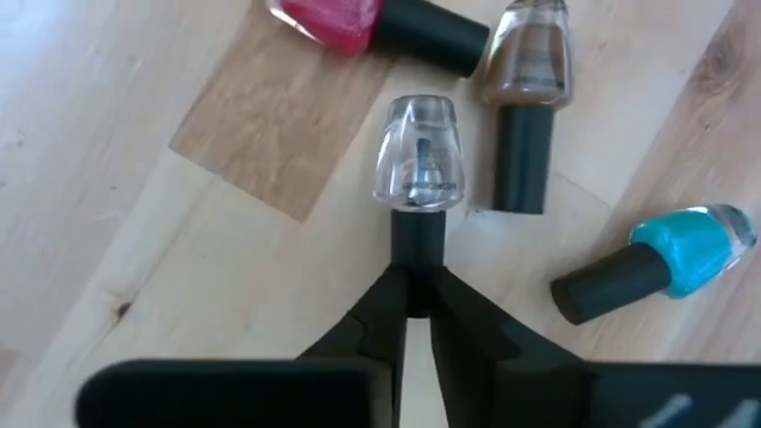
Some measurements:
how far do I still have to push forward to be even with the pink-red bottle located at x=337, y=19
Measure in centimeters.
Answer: 2.1 cm
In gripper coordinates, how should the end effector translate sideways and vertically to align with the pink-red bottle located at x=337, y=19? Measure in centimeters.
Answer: Left: 2.2 cm and up: 6.9 cm
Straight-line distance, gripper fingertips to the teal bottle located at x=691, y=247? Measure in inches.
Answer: 3.2 in
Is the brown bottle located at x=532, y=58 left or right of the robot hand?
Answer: Right
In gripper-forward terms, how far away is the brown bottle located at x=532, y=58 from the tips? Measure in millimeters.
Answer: 22 mm
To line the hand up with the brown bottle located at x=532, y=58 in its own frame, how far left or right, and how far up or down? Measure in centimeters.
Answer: Right: 3.3 cm and up: 5.9 cm
